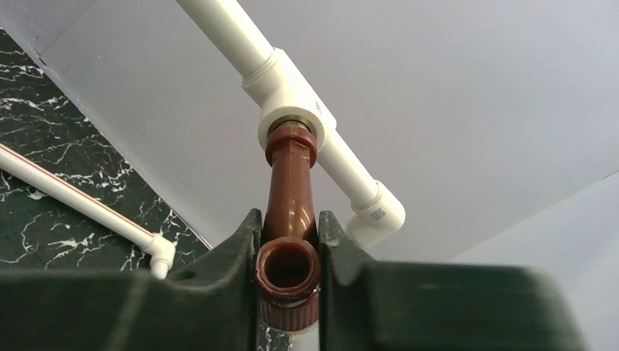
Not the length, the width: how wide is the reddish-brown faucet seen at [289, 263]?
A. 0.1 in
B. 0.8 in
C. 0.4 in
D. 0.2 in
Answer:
B. 0.8 in
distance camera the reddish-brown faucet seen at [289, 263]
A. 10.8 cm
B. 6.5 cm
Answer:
A. 10.8 cm
